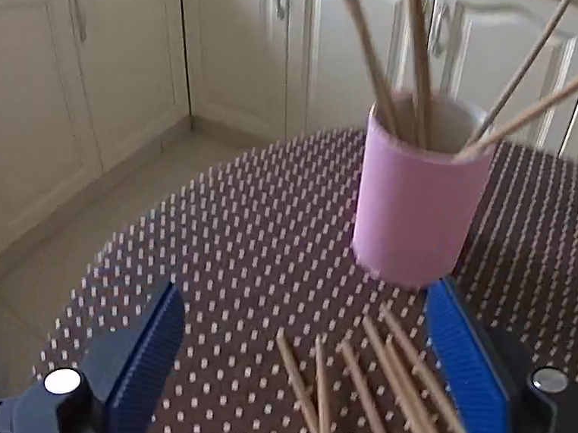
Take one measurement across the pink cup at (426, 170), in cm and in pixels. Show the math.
Physical size ≈ 12.8 cm
Opposite edges: (410, 287), (437, 96)
Size in the image = sqrt((437 - 410)^2 + (287 - 96)^2) = 193 px
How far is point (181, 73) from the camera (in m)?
1.51
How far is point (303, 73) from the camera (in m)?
1.32
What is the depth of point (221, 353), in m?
0.26
